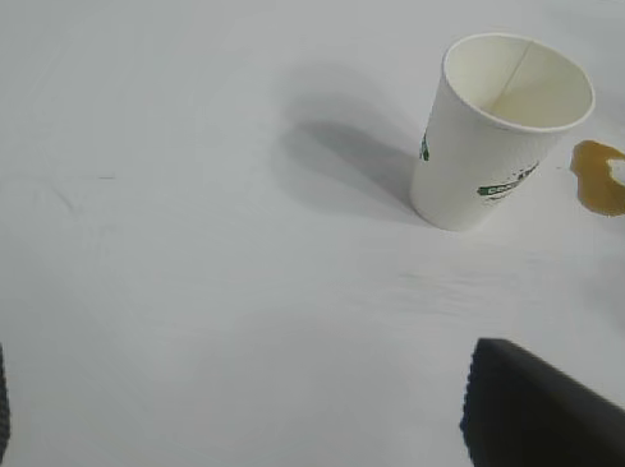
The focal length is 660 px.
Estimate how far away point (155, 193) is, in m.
0.474
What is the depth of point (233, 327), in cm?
41.2
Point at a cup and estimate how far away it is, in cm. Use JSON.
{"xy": [509, 98], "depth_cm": 45.4}
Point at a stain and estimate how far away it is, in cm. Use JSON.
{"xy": [606, 197], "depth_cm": 51.6}
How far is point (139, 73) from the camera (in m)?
0.552
